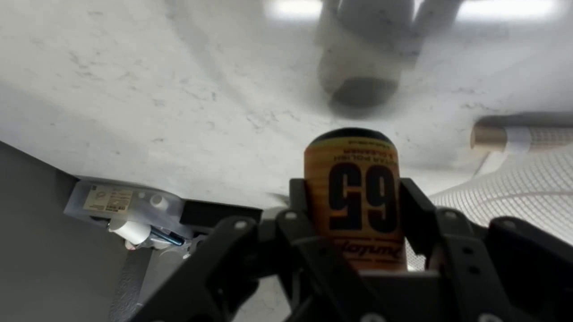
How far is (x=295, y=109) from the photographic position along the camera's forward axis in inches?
7.63

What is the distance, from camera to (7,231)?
380 millimetres

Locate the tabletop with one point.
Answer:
(156, 112)

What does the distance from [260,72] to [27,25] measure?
119 millimetres

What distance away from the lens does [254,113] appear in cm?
20.7

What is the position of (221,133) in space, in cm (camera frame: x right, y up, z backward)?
(-4.9, 2.1, -24.1)

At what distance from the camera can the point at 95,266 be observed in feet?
1.74

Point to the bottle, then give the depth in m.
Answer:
(356,197), 0.138 m

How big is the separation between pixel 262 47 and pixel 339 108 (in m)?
0.06

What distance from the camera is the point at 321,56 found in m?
0.15

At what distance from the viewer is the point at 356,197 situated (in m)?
0.14

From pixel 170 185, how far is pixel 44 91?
0.19 metres

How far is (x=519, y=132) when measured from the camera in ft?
0.55

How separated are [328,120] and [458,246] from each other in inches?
4.56

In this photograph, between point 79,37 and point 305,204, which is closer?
point 305,204

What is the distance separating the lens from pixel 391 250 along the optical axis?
13.3 centimetres

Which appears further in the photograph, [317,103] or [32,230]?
[32,230]

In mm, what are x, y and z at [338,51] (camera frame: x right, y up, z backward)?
(22, 48, -144)
